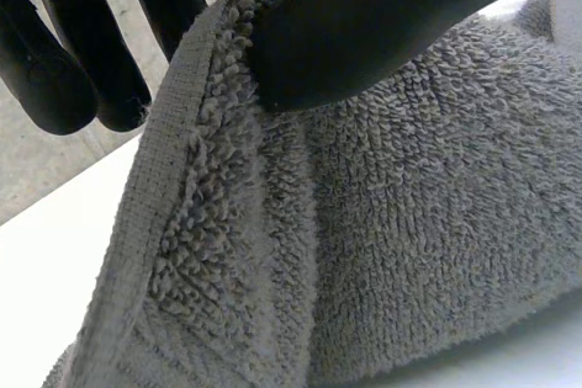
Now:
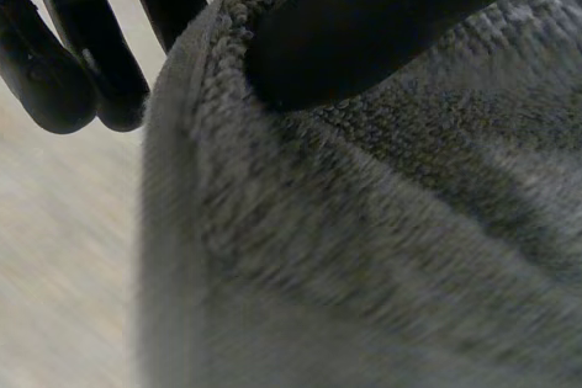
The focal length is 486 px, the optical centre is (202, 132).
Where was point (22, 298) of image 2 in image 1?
out of view
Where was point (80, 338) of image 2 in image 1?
out of view
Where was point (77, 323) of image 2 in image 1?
out of view
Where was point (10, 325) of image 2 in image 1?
out of view
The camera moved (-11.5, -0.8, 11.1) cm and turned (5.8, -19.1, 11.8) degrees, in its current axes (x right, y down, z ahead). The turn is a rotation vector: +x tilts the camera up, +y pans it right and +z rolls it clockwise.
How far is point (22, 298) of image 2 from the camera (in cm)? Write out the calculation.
Match in image 1: out of view, so can't triangulate
Depth: about 53.2 cm
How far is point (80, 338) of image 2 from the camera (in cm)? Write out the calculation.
Match in image 1: out of view, so can't triangulate
Depth: about 53.6 cm
